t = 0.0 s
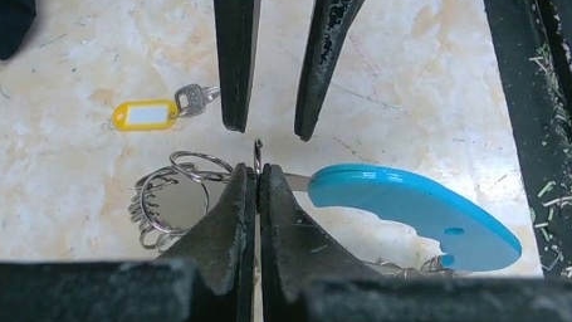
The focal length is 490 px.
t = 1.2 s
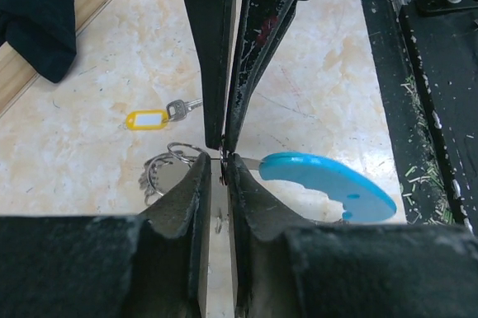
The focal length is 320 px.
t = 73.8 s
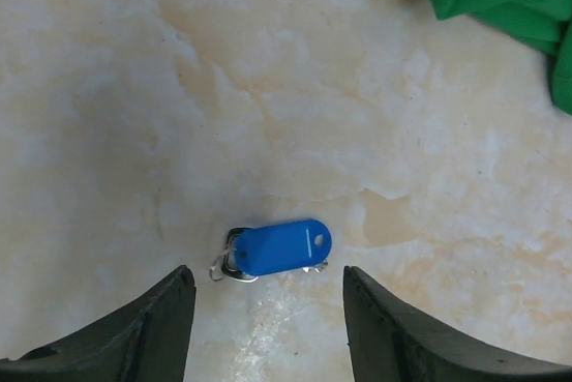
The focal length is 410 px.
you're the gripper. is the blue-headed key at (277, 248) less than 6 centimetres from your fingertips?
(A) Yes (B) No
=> (A)
